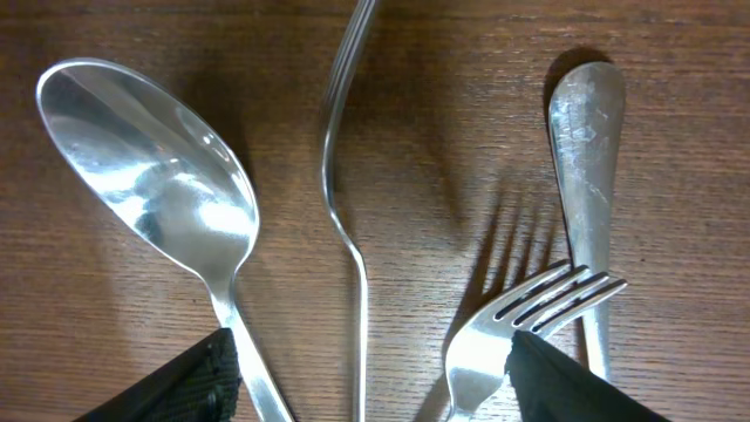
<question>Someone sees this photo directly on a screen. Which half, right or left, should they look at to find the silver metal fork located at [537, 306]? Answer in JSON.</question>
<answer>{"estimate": "right"}</answer>
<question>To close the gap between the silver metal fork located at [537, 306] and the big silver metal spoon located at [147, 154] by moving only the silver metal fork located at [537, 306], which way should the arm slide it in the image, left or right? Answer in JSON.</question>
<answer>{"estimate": "left"}</answer>
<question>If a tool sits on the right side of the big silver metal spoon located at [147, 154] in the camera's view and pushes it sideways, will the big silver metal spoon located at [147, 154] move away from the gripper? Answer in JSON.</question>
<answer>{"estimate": "yes"}</answer>
